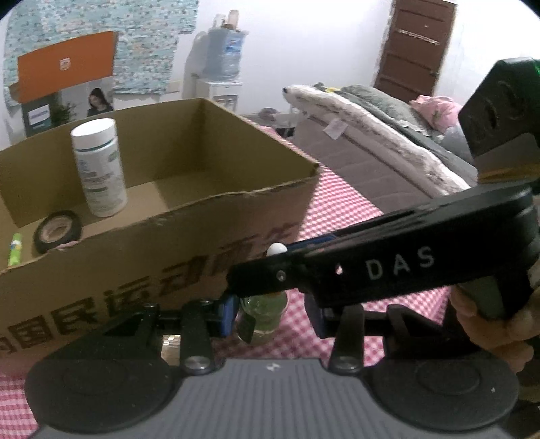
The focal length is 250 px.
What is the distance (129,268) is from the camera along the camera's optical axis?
126mm

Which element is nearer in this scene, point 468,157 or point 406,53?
point 468,157

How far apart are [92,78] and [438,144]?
140.0 centimetres

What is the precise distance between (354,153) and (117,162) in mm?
572

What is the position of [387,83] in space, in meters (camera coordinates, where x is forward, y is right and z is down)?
(2.391, 1.365, -1.729)

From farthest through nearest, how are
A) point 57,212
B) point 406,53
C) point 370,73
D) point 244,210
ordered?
point 370,73 > point 406,53 > point 57,212 > point 244,210

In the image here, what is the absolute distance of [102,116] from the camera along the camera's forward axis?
0.22m

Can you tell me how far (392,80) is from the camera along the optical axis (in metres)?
2.33

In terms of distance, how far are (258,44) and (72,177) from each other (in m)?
1.89

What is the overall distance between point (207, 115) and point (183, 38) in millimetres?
1565

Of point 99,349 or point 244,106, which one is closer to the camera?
point 99,349

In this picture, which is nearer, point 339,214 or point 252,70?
point 339,214

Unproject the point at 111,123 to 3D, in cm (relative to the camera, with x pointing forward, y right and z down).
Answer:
(21.5, -17.5, -11.6)

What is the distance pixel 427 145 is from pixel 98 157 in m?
0.69

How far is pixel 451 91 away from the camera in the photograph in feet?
6.04

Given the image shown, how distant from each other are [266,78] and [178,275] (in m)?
2.09

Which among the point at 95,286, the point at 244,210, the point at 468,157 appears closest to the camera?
the point at 95,286

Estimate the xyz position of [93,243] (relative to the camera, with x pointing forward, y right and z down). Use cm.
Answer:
(10.0, -8.7, 0.6)

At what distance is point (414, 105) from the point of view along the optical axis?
879mm

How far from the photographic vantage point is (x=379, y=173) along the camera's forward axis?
1.937ft

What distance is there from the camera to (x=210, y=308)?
108 mm

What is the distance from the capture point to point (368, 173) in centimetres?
62.2

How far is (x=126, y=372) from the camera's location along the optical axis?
49 millimetres
